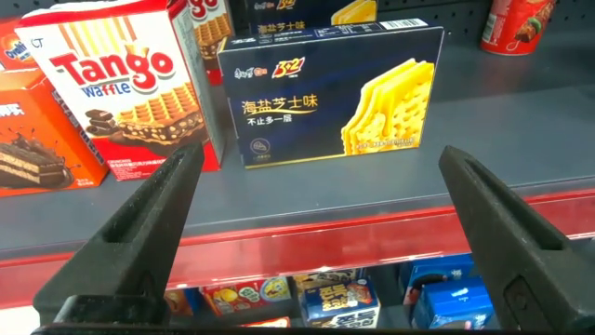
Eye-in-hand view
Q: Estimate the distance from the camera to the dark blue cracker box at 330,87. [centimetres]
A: Around 21.7 centimetres
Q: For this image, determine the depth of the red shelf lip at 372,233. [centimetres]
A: Around 21.4 centimetres
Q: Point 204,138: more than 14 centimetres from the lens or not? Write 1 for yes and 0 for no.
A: 1
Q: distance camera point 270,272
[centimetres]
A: Around 22.3 centimetres
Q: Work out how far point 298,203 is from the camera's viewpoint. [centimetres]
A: Around 21.8 centimetres
